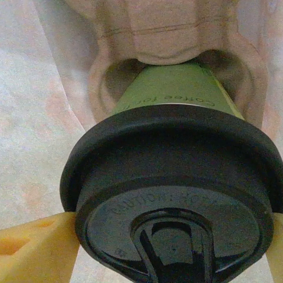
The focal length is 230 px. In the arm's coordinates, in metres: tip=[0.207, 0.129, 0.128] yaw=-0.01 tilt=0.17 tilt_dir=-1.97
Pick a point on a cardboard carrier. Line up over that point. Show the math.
Cardboard carrier: at (169, 35)
Spot straight below the gripper: (172, 224)
Error right in the picture ≈ -0.007 m
Error up in the picture ≈ 0.056 m
Picture right, in the arm's axes = (cos(yaw), sin(yaw)) = (cos(-0.01), sin(-0.01)) = (1.000, -0.010)
Picture up, in the arm's axes = (-sin(yaw), cos(yaw)) = (0.010, 1.000)
Move = error right * picture right + error up * picture up = -0.007 * (1.000, -0.010) + 0.056 * (0.010, 1.000) = (-0.006, 0.056) m
Goal = tip + move = (0.207, 0.129) + (-0.006, 0.056) = (0.201, 0.185) m
Distance to move = sqrt((-0.006)^2 + 0.056^2) = 0.056 m
Lined up before the move (within 0.02 m)? 0.056 >= 0.02, so no
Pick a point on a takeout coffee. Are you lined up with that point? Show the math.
Takeout coffee: at (176, 171)
Spot straight below the gripper: (172, 224)
Error right in the picture ≈ 0.001 m
Error up in the picture ≈ 0.036 m
Picture right, in the arm's axes = (cos(yaw), sin(yaw)) = (cos(-0.01), sin(-0.01)) = (1.000, -0.010)
Picture up, in the arm's axes = (-sin(yaw), cos(yaw)) = (0.010, 1.000)
Move = error right * picture right + error up * picture up = 0.001 * (1.000, -0.010) + 0.036 * (0.010, 1.000) = (0.001, 0.036) m
Goal = tip + move = (0.207, 0.129) + (0.001, 0.036) = (0.208, 0.165) m
Distance to move = sqrt(0.001^2 + 0.036^2) = 0.036 m
Lined up (within 0.02 m)? 0.036 >= 0.02, so no
